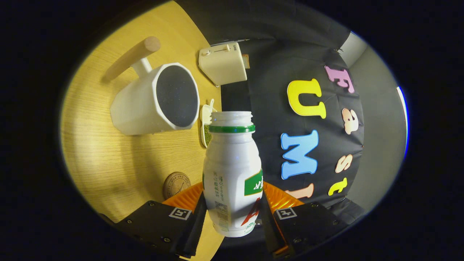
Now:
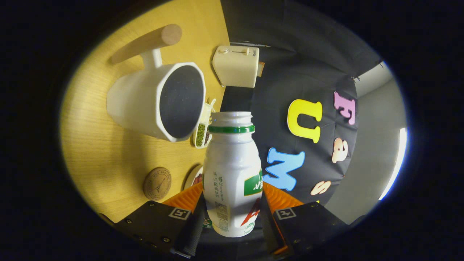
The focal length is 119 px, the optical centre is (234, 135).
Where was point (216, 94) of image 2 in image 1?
[213, 95]
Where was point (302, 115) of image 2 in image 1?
[302, 94]
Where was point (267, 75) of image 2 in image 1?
[255, 66]
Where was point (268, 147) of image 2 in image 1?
[279, 134]
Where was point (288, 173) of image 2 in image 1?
[306, 155]
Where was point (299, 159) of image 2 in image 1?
[313, 139]
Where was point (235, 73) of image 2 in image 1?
[223, 71]
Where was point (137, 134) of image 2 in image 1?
[147, 142]
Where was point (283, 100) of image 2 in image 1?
[279, 85]
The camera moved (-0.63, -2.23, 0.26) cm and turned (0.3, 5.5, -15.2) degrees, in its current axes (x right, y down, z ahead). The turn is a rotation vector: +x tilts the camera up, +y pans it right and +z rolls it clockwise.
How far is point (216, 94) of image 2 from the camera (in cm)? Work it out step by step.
Match in image 1: (213, 95)
Lens distortion: too large to triangulate
Depth ≈ 47.2 cm
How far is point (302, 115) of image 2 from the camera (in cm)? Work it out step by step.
Match in image 1: (302, 94)
Lens distortion: too large to triangulate
Depth ≈ 63.8 cm
